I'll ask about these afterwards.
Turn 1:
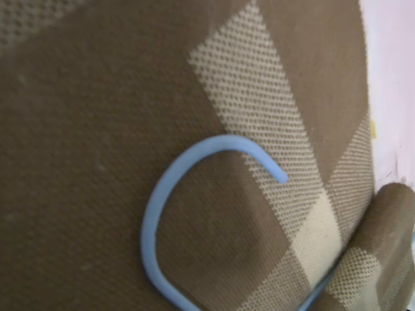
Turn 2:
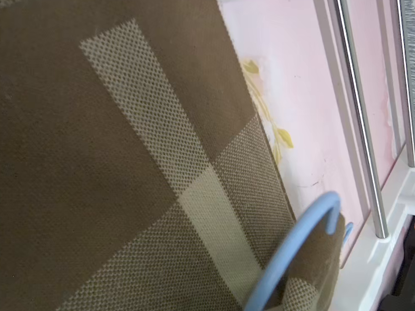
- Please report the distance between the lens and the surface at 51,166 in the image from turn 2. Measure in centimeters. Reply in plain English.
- The depth of the surface at 51,166 in the image from turn 2 is 12.8 centimetres.
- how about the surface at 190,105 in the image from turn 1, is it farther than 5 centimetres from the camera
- Yes
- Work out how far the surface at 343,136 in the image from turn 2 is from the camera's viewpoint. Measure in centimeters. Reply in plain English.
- The camera sees the surface at 343,136 in the image from turn 2 at a depth of 35.1 centimetres.
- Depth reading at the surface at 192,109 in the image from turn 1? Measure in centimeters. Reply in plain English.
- The picture puts the surface at 192,109 in the image from turn 1 at a depth of 8.2 centimetres.
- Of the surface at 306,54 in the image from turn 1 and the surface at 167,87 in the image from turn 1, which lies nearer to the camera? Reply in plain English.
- Depth-wise, of the surface at 306,54 in the image from turn 1 and the surface at 167,87 in the image from turn 1, the nearer is the surface at 167,87 in the image from turn 1.
